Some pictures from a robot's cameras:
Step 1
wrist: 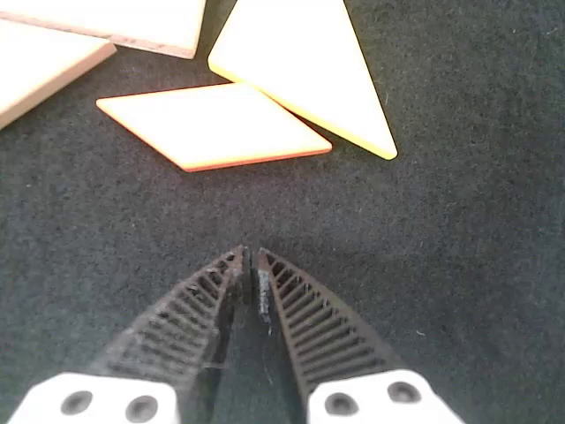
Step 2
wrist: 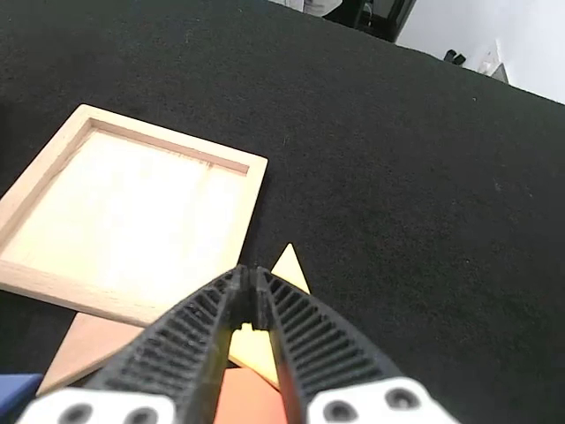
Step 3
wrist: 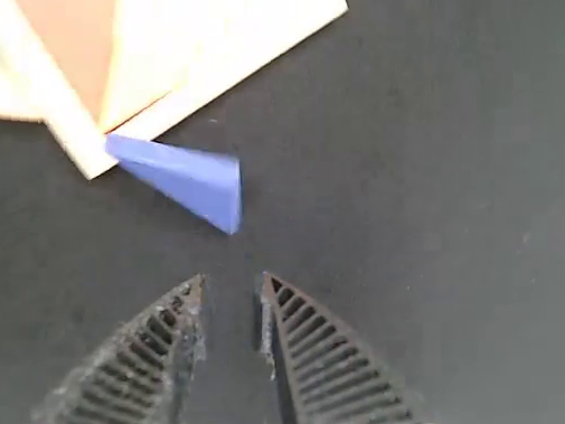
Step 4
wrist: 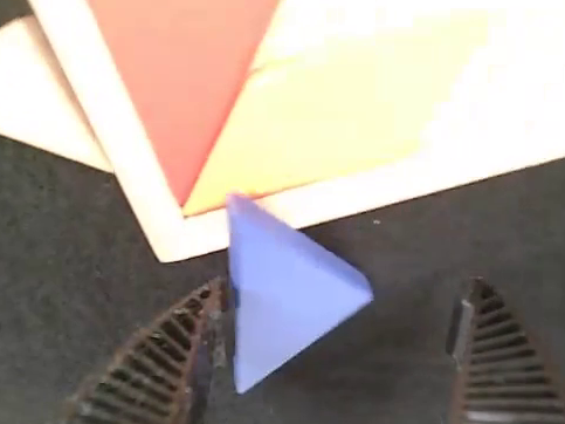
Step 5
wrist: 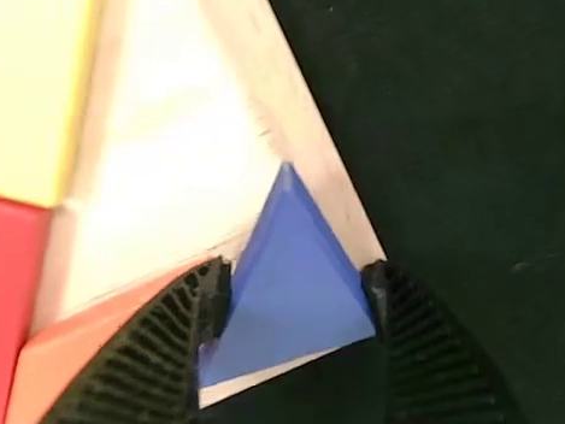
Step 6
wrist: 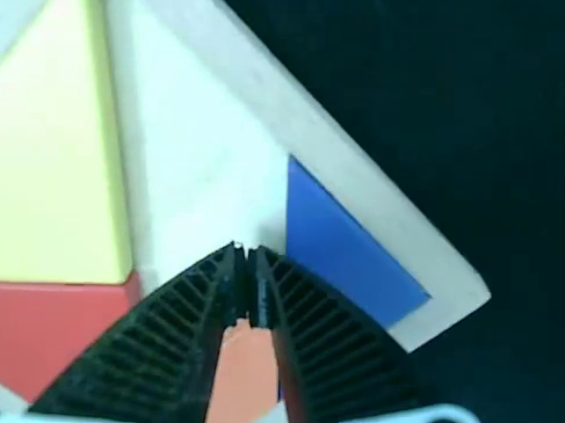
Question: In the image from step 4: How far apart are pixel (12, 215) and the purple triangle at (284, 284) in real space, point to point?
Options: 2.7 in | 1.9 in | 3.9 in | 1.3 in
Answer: 2.7 in

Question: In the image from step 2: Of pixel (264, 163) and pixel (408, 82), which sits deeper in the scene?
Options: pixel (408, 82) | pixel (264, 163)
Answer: pixel (408, 82)

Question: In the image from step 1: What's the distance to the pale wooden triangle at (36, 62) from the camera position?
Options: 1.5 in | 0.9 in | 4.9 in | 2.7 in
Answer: 4.9 in

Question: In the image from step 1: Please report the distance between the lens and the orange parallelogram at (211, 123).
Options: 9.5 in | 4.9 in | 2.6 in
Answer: 4.9 in

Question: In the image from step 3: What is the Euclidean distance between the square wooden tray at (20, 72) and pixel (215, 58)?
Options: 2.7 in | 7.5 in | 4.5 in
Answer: 2.7 in

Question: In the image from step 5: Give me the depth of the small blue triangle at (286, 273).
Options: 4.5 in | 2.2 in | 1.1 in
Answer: 4.5 in

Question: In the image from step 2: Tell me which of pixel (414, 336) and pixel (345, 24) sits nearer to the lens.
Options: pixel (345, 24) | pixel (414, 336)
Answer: pixel (414, 336)

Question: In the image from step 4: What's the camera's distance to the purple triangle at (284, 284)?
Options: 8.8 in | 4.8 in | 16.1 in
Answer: 4.8 in

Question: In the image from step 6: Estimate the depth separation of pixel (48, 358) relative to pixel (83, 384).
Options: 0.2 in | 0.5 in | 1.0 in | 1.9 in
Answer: 1.9 in

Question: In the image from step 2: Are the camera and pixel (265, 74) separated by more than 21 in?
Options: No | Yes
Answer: No

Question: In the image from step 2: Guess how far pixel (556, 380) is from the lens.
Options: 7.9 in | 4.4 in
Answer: 7.9 in

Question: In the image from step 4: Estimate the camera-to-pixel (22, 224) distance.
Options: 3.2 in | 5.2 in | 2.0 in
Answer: 5.2 in

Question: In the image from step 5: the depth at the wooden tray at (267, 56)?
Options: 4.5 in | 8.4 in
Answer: 4.5 in

